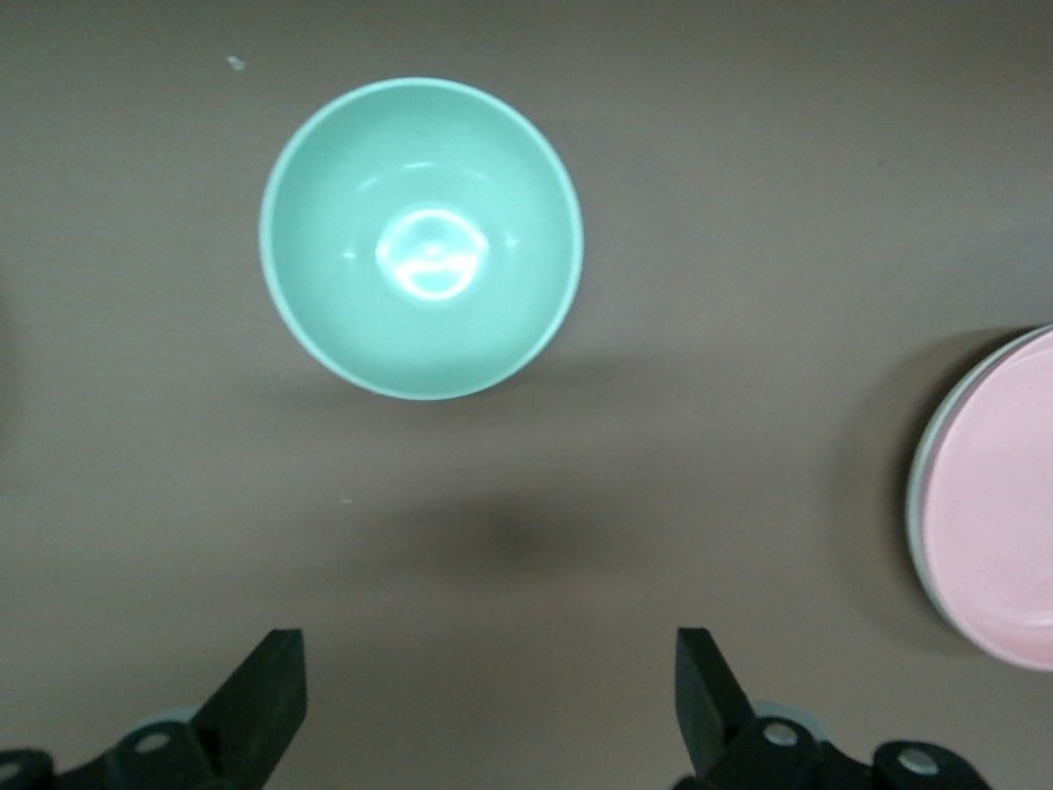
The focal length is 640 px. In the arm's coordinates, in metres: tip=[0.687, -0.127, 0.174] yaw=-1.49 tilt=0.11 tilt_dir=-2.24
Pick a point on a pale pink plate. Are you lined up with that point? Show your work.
Pale pink plate: pixel (1001, 504)
Where the gripper would land: (486, 465)
Gap right in the image ≈ 0.289 m
Gap up in the image ≈ -0.032 m
Image right, in the arm's axes = (cos(yaw), sin(yaw)) = (cos(-1.49), sin(-1.49)) = (0.081, -0.997)
Image up, in the arm's axes = (-sin(yaw), cos(yaw)) = (0.997, 0.081)
Move = gap right × image right + gap up × image up = 0.289 × (0.081, -0.997) + (-0.032) × (0.997, 0.081) = (-0.008, -0.291) m
New position = tip + move = (0.687, -0.127) + (-0.008, -0.291) = (0.679, -0.418) m
Length of the move = √((-0.008)² + (-0.291)²) = 0.291 m
Lined up (within 0.02 m)? 0.291 ≥ 0.02, so no
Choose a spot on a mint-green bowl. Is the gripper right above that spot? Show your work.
Mint-green bowl: pixel (423, 239)
Where the gripper would land: (486, 465)
Gap right in the image ≈ -0.027 m
Gap up in the image ≈ 0.118 m
Image right, in the arm's axes = (cos(yaw), sin(yaw)) = (cos(-1.49), sin(-1.49)) = (0.081, -0.997)
Image up, in the arm's axes = (-sin(yaw), cos(yaw)) = (0.997, 0.081)
Move = gap right × image right + gap up × image up = -0.027 × (0.081, -0.997) + 0.118 × (0.997, 0.081) = (0.115, 0.036) m
New position = tip + move = (0.687, -0.127) + (0.115, 0.036) = (0.802, -0.091) m
Length of the move = √(0.115² + 0.036²) = 0.121 m
Lined up (within 0.02 m)? 0.121 ≥ 0.02, so no
